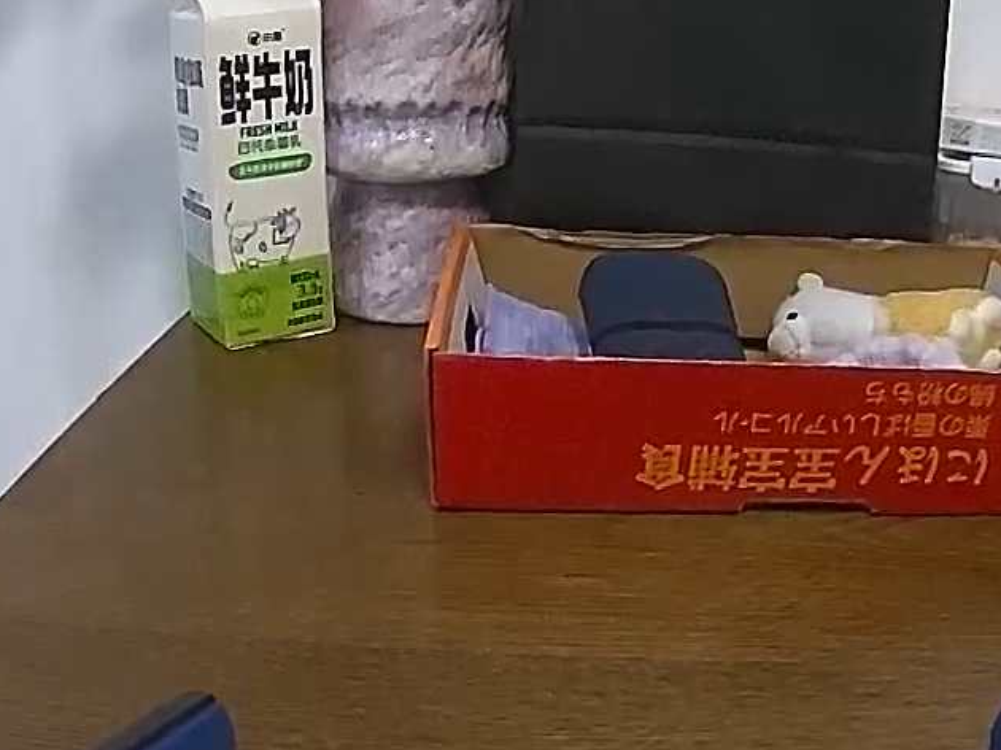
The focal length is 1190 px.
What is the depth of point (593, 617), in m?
0.429
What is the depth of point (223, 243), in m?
0.651
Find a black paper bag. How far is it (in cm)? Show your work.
Pixel: (730, 37)
Endpoints: (523, 8), (946, 39)
Apparent span = √((946 − 523)² + (39 − 8)²) = 424 px
Physical span ≈ 24.8 cm
Distance from the camera = focal length × physical span ÷ apparent span = 1190 × 24.8 ÷ 424 = 69.6 cm
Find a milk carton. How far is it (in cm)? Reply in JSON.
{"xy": [243, 37], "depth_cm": 61.6}
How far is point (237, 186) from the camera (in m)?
0.644
